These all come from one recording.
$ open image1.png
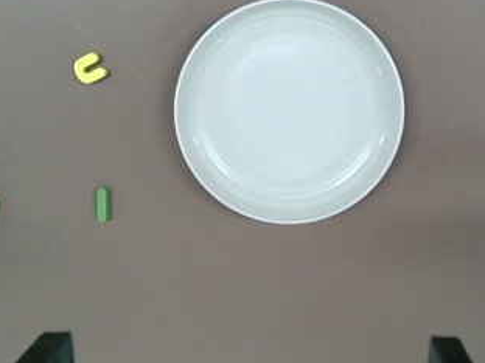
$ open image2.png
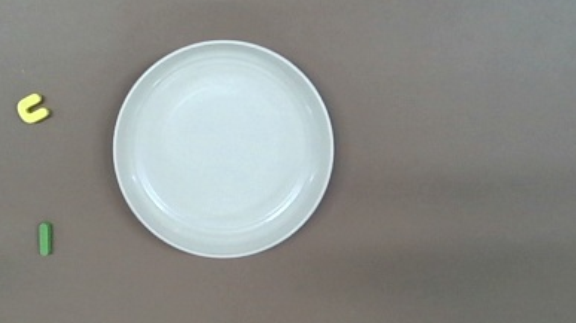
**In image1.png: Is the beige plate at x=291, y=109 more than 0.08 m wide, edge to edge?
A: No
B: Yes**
B

